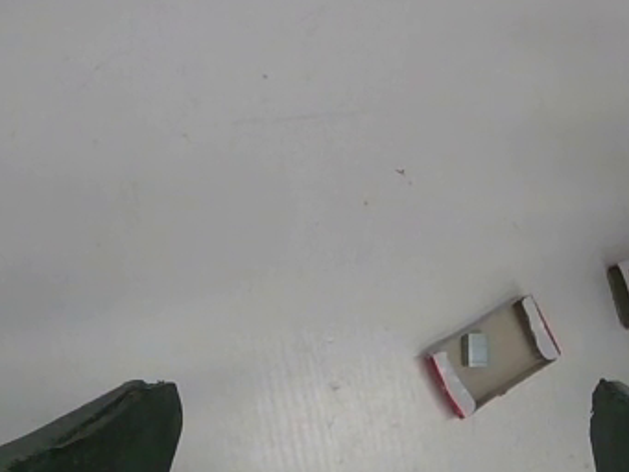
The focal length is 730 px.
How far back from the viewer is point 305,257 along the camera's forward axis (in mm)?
369

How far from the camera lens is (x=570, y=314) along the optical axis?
0.405 metres

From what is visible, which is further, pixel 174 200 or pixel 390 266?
pixel 390 266

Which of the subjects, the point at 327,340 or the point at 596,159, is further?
the point at 596,159

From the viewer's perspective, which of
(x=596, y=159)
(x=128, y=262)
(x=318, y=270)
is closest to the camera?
(x=128, y=262)

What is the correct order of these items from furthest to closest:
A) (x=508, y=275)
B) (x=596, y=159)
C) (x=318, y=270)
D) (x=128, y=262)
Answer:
(x=596, y=159) → (x=508, y=275) → (x=318, y=270) → (x=128, y=262)

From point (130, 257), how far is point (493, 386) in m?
0.199

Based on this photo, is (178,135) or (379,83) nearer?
(178,135)

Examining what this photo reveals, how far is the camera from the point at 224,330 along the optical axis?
1.146 feet

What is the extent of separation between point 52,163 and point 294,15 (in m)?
0.146

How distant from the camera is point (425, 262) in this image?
38.6 cm

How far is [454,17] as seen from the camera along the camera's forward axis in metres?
0.425

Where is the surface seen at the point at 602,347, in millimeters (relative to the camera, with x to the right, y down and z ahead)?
(168, 65, 406)

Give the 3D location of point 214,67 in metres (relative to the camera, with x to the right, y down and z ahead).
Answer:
(-0.049, -0.084, 0.378)

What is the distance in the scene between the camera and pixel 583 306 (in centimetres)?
40.8

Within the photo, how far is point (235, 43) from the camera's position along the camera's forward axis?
38.4cm

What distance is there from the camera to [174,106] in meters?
0.367

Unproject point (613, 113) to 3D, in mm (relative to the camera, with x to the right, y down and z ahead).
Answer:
(187, -77, 445)

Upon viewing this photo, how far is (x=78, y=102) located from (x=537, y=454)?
0.970 feet

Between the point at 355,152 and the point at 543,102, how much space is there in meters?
0.127

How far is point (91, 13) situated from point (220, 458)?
0.221 meters

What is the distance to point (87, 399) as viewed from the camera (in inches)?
12.82

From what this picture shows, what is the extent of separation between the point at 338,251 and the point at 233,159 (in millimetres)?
70
